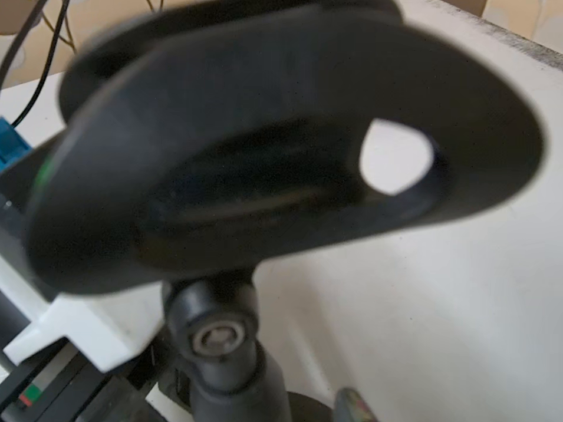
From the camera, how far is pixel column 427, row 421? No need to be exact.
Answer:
9 in
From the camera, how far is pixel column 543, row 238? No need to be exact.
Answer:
12 in
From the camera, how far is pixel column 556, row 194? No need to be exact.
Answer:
13 in
